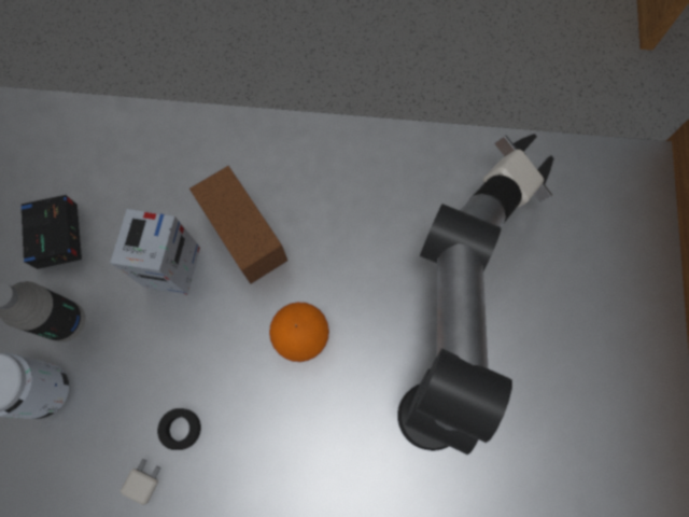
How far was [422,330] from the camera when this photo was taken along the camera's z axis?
2.694ft

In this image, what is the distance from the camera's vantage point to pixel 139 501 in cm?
74.2

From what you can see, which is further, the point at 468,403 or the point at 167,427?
the point at 167,427

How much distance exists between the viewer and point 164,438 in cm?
76.4

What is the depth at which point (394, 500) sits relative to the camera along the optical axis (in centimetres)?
75.1

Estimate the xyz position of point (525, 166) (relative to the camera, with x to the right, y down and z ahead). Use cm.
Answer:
(24.1, -12.3, 74.6)

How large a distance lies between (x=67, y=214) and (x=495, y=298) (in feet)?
2.16

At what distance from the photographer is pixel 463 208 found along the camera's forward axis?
0.68m

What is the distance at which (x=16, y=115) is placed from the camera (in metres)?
0.95

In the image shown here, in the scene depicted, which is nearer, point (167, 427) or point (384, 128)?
point (167, 427)

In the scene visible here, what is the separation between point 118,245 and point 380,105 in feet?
4.24

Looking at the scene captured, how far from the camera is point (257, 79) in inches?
74.67

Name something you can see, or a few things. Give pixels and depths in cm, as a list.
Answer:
- bottle (40, 311): 72.4 cm
- box (156, 251): 73.0 cm

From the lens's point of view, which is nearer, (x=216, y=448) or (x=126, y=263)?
(x=126, y=263)

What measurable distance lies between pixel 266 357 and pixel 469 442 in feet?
1.10

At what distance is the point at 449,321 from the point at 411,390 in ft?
0.70

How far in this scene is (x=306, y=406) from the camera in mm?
791

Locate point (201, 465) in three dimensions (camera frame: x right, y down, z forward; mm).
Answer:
(-196, 285, 770)
